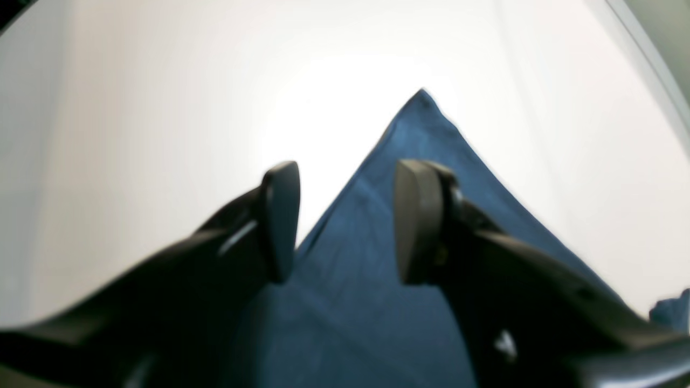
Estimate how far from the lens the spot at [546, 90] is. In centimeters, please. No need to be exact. 36
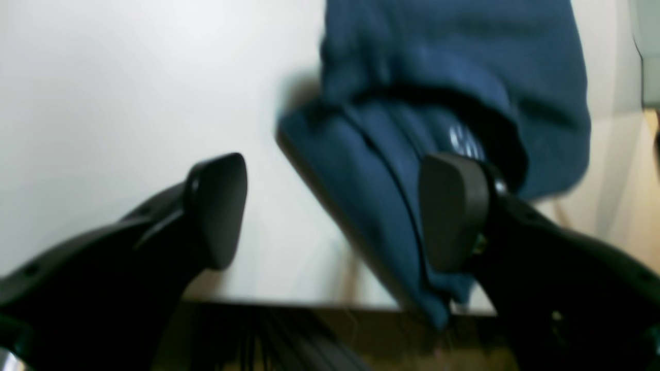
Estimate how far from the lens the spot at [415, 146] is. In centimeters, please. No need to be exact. 18
